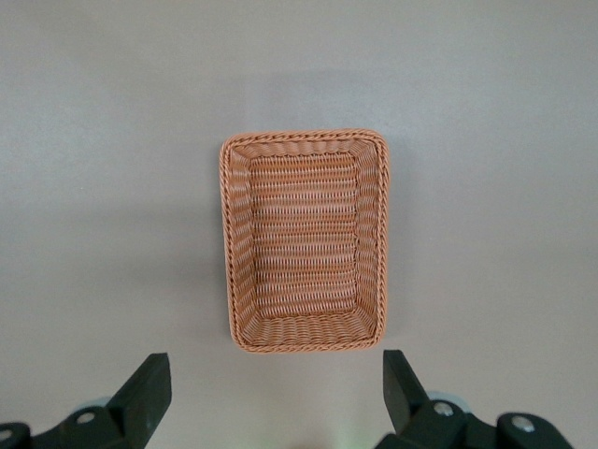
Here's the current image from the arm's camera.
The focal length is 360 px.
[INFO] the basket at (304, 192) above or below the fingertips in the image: above
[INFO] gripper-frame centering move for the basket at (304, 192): right 0.020 metres and up 0.065 metres
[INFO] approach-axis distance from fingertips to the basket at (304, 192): 0.436 metres
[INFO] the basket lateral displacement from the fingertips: right 0.020 metres
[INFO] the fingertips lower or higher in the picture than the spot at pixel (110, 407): higher
